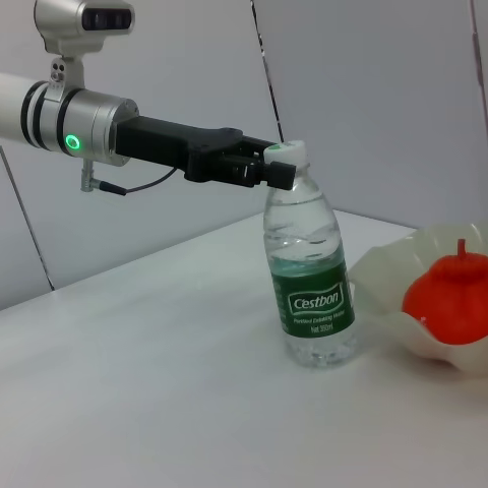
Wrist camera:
the bottle seen at (303, 244) how wide
[A] 58 mm [B] 127 mm

[A]

From this vantage point, how far off is the bottle seen at (303, 244)?
[A] 471 mm [B] 931 mm [C] 239 mm

[A]

Could you tell me how far apart the bottle seen at (303, 244) and the fruit plate seen at (384, 273) really are?
[A] 246 mm [B] 115 mm

[B]

